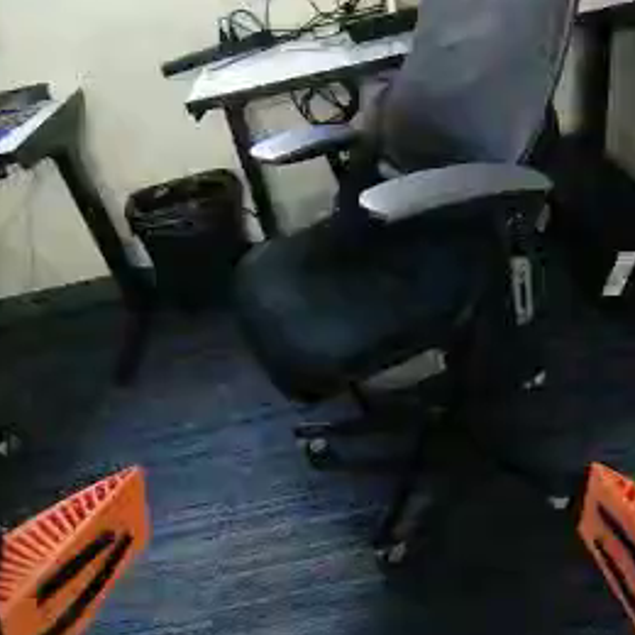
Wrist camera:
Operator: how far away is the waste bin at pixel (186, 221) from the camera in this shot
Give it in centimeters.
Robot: 190.9 cm
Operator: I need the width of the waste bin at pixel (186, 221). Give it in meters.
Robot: 0.319 m
